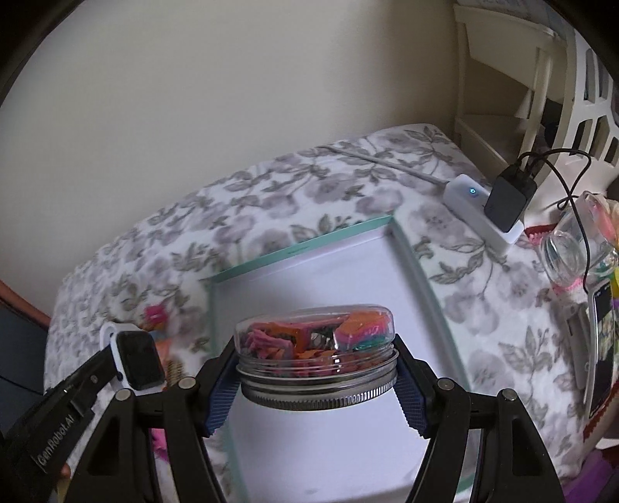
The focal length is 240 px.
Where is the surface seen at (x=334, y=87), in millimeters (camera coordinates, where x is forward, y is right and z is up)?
(323, 36, 323)

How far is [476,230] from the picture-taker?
0.245 metres

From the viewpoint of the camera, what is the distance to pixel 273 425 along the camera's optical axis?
0.658ft

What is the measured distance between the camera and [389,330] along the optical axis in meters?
0.092

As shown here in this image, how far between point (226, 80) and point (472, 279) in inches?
18.20

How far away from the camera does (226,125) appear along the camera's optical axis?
348 millimetres

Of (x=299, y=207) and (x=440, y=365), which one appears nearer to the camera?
(x=440, y=365)

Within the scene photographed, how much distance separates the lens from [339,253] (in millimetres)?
274

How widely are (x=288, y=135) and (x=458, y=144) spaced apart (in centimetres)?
37.3

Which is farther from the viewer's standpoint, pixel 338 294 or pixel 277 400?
pixel 338 294

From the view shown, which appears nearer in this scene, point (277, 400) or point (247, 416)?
point (277, 400)

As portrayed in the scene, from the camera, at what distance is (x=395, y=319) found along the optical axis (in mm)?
225

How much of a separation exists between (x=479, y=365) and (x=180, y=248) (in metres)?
0.445

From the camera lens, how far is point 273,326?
0.291 ft

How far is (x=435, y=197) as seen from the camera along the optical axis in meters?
0.283

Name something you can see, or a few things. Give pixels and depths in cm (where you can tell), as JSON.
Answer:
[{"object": "white power strip", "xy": [479, 213], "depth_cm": 22.7}, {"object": "empty clear jar", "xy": [568, 251]}, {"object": "black charger", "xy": [511, 197], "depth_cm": 16.9}]

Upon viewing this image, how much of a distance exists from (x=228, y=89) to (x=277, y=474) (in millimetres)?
536

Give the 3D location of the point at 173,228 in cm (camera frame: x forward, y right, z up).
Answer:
(38.6, -26.2, 8.3)
